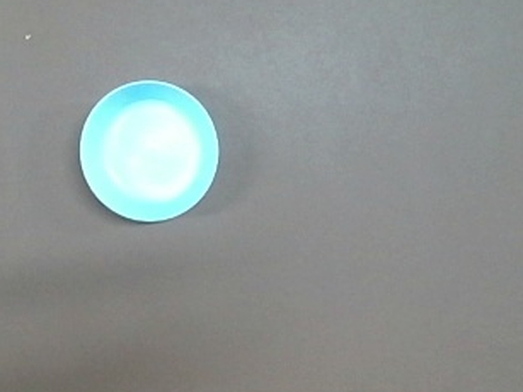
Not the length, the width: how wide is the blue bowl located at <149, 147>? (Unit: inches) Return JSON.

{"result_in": 4.7}

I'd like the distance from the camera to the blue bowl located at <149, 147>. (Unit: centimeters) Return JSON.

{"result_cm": 60.2}

